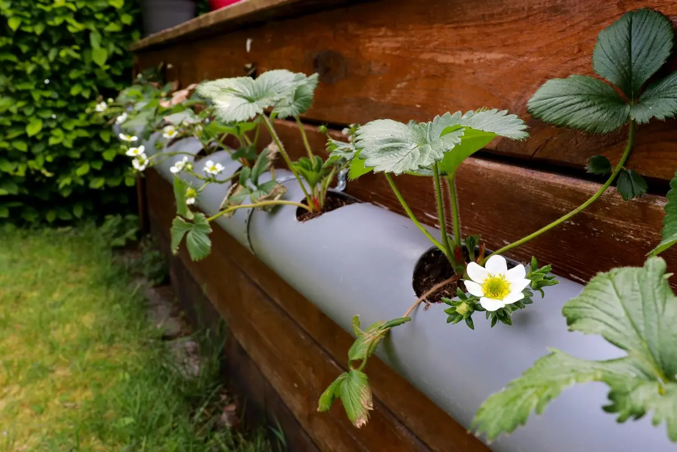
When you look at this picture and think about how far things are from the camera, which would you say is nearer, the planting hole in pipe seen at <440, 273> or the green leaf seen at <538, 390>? The green leaf.
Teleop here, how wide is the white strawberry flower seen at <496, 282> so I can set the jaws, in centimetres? Approx. 2.7 cm.
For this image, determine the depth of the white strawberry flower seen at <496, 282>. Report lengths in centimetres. Approx. 27.9 cm.
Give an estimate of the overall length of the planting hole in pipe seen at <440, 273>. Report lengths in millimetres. Approx. 57 mm.
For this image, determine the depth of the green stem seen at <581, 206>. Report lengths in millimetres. Approx. 300 mm.
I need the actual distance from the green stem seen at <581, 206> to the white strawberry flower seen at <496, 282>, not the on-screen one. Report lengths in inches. Approx. 2.3 in.
